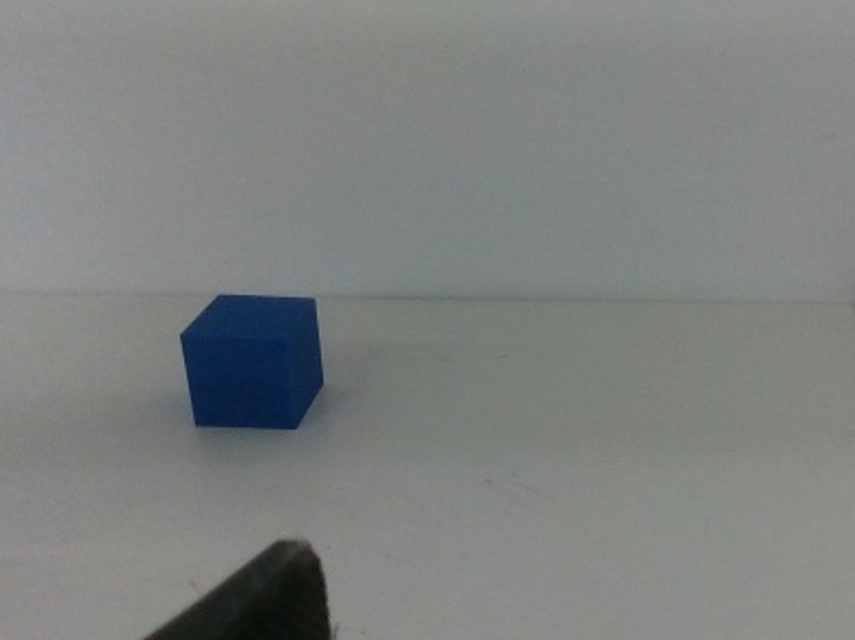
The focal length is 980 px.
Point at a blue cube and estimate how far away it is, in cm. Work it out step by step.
Pixel: (252, 341)
Opposite edges: (185, 362), (320, 362)
Apparent size = 320 − 185 = 135 px
Actual size ≈ 6.8 cm
Depth = focal length × actual size / apparent size = 980 × 6.8 / 135 = 49.4 cm
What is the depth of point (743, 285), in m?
0.66
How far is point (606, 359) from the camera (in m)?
0.58
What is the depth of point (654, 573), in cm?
39.8
